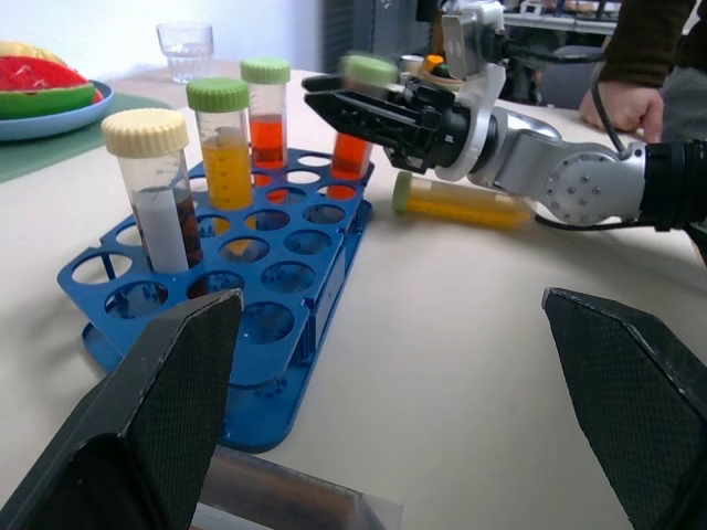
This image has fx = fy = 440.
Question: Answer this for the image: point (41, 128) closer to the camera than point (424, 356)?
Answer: No

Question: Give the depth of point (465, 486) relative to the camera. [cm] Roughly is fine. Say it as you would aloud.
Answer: Eighteen centimetres

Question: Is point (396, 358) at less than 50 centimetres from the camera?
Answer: Yes

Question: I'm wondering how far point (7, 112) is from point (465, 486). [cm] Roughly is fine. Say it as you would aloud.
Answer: Fifty-two centimetres

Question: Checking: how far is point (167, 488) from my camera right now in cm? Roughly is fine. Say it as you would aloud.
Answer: Six centimetres

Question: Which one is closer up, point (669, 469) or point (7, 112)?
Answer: Point (669, 469)

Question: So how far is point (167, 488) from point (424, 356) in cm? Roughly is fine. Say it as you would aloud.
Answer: Nineteen centimetres

